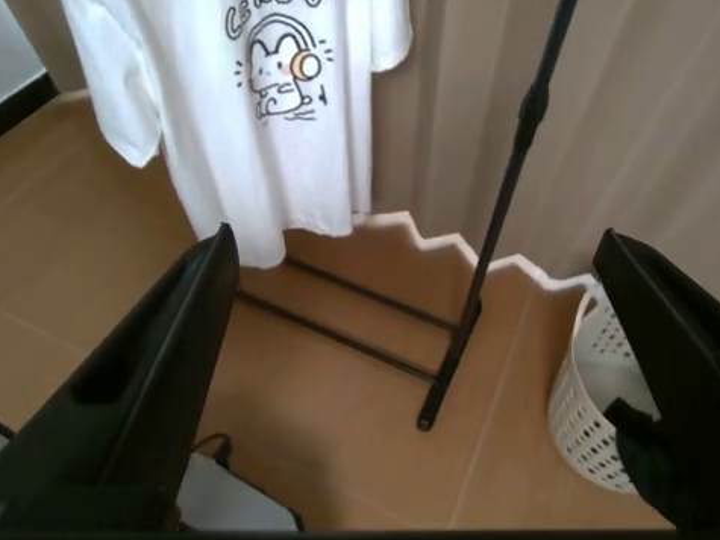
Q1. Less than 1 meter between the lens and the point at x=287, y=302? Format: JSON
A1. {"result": false}

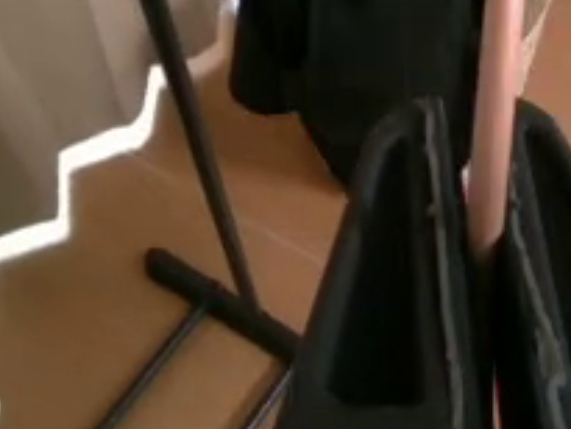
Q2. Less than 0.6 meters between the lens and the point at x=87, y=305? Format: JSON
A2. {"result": false}

